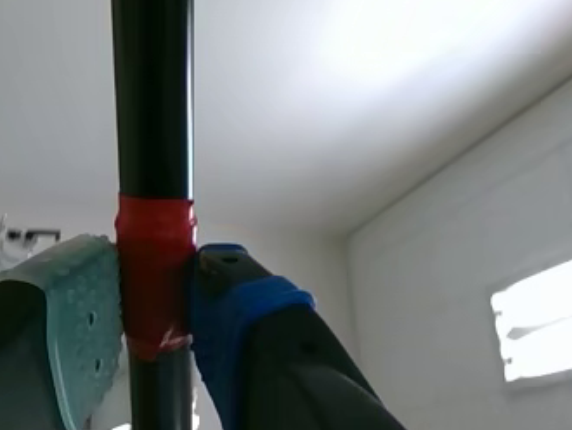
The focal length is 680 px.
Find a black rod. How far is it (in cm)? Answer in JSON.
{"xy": [148, 40], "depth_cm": 10.6}
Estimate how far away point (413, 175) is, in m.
2.40
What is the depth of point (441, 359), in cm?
231.1
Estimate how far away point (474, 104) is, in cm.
197.3
